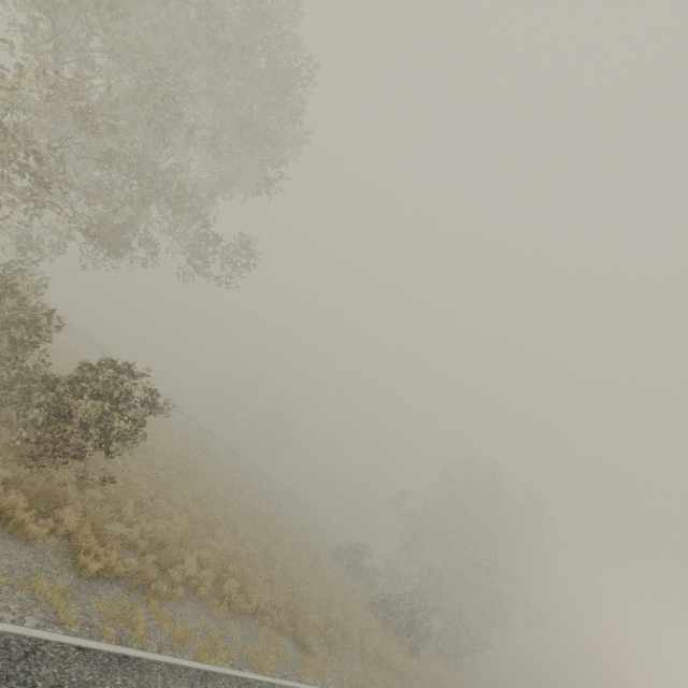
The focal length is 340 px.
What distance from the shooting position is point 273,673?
9.23m

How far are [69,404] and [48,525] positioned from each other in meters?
3.27

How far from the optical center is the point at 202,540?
13.6 metres

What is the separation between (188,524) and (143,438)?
435 centimetres

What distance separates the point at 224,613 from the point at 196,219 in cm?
1435

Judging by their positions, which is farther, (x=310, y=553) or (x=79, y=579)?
(x=310, y=553)

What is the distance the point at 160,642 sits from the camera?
719 cm

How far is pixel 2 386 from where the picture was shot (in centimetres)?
1058

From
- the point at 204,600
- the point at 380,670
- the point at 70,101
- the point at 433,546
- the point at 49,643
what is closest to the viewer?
the point at 49,643

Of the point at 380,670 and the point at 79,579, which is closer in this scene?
the point at 79,579

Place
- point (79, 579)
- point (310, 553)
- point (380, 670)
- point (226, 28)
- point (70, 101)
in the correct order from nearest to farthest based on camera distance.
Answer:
point (79, 579)
point (70, 101)
point (226, 28)
point (380, 670)
point (310, 553)

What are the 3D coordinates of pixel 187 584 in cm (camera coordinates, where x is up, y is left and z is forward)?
(-697, 454, 998)

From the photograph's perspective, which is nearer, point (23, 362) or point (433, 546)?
point (23, 362)

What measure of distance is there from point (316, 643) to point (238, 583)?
4656 millimetres

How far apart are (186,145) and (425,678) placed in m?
29.2

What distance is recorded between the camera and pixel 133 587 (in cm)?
795

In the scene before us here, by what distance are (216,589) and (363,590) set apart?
24037 mm
